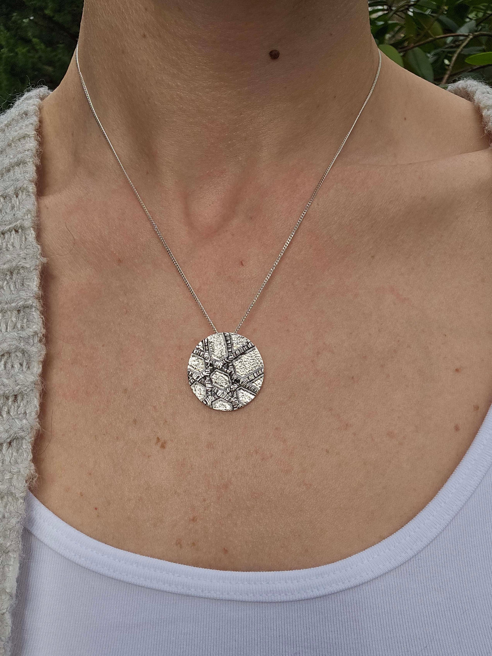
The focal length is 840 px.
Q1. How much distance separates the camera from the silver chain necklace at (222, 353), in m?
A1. around 0.333 meters

